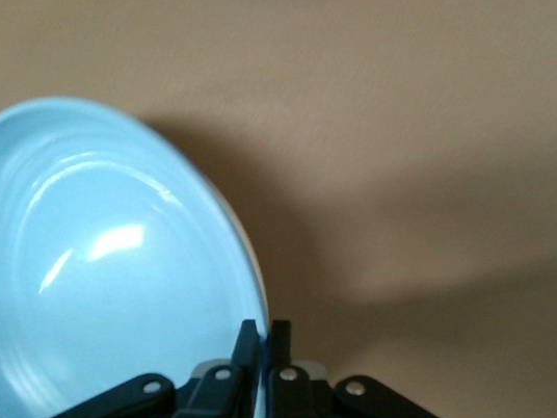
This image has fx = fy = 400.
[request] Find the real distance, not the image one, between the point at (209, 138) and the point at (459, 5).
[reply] About 13.8 centimetres
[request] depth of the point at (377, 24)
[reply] About 18.9 centimetres
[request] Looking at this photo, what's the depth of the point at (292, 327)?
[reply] About 21.5 centimetres
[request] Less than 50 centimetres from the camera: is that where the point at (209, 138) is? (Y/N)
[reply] Y
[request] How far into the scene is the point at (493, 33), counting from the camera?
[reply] About 17.8 centimetres
